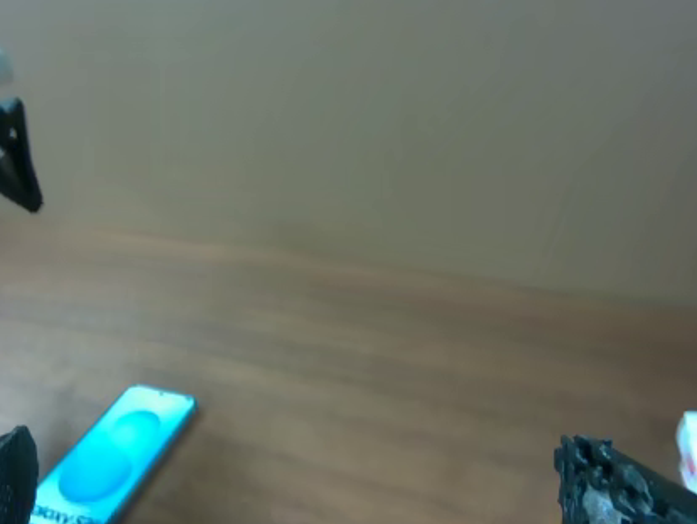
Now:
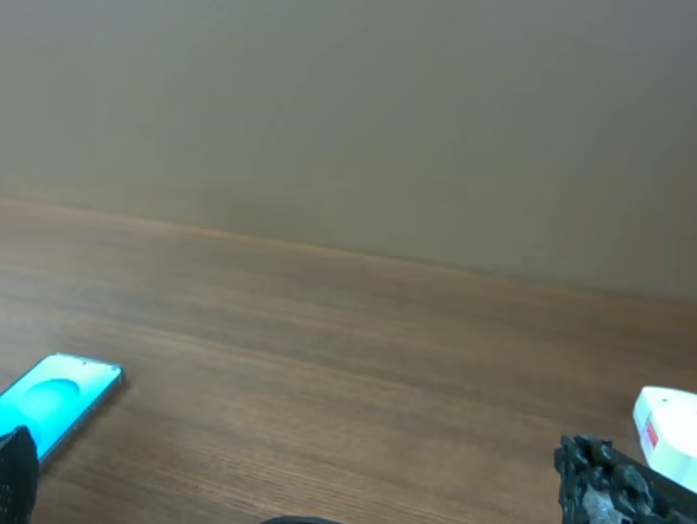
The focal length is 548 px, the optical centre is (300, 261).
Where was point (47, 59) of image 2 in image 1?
[109, 102]
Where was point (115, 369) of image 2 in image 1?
[189, 400]
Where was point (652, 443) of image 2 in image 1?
[690, 473]
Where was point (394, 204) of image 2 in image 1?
[439, 227]
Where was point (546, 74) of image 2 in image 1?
[585, 101]
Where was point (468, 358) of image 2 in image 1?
[514, 381]
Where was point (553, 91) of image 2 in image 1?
[592, 117]
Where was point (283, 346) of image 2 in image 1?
[338, 373]
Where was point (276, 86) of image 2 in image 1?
[322, 120]
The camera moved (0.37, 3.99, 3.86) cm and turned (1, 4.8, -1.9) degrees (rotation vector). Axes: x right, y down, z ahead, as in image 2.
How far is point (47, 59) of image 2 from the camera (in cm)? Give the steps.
Same point in image 1: (109, 102)
Lens distortion: small
Without the rotation = (109, 102) rotated by (-1, -4.8, 1.9) degrees = (62, 100)
Shift in y = 100 - 59 = 41 px
Pixels from centre = 100 - 261 = -161 px
Depth = (focal length * move down - pixels from centre * move ahead) / shift = (548 * 3.99 - (-161) * 3.86) / 41 = (2186.52 - (-621.46)) / 41 = 2807.98 / 41 = 68.5 cm
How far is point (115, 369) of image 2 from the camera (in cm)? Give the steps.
Same point in image 1: (189, 400)
Lens distortion: small
Without the rotation = (189, 400) rotated by (-1, -4.8, 1.9) degrees = (135, 409)
Shift in y = 409 - 369 = 40 px
Pixels from centre = 409 - 261 = 148 px
Depth = (focal length * move down - pixels from centre * move ahead) / shift = (548 * 3.99 - 148 * 3.86) / 40 = (2186.52 - 571.28) / 40 = 1615.24 / 40 = 40.4 cm
